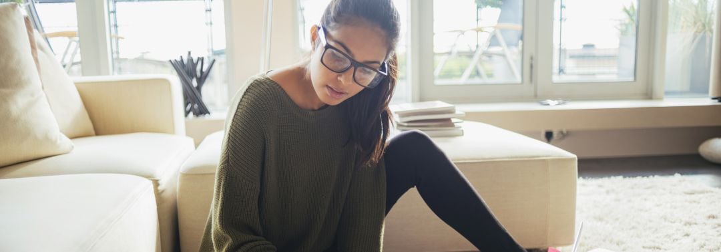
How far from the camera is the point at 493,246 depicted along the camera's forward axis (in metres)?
1.22

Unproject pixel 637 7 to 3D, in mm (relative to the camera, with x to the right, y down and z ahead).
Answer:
(1773, -761, 3551)

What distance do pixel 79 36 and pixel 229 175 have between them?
264 cm

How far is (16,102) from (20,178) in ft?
1.20

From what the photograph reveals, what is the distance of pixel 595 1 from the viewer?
3.57 meters

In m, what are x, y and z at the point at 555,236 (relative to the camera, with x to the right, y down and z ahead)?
(0.58, 0.33, 1.65)

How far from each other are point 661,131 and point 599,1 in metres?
0.91

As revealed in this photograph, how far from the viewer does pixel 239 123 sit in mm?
1079

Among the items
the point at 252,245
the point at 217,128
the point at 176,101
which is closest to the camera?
the point at 252,245

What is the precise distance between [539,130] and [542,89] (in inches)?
19.9

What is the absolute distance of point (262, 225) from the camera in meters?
1.15

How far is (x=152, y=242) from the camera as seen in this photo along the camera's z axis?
133cm

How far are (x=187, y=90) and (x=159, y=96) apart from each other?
85cm

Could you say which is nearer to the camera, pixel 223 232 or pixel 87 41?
pixel 223 232

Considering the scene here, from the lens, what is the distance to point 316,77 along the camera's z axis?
1.08 m

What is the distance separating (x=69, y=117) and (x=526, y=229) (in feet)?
5.13

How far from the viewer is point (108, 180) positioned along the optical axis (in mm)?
1294

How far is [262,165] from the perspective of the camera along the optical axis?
44.4 inches

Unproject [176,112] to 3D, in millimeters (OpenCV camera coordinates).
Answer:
(-729, -53, 2197)

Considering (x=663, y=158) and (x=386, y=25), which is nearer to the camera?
(x=386, y=25)

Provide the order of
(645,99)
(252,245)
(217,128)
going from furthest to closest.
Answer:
(645,99), (217,128), (252,245)

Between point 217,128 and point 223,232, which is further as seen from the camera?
point 217,128

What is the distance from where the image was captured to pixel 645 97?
3.60m
